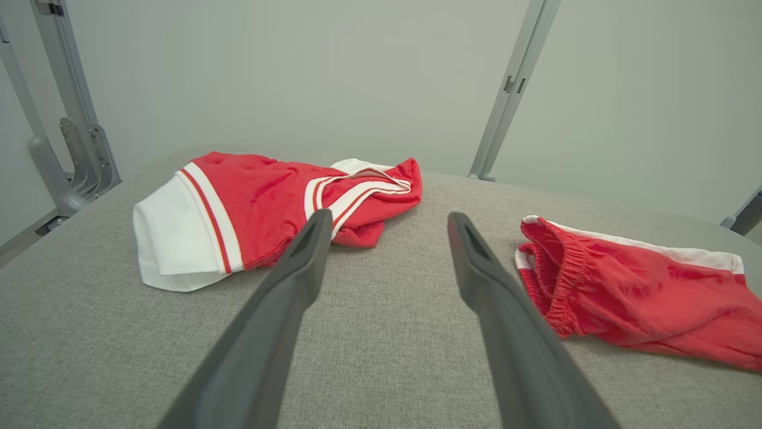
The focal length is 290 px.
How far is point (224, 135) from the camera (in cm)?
70.4
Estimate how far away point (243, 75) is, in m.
0.634
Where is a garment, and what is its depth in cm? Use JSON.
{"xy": [218, 224], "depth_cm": 21.8}
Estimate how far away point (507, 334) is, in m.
0.063
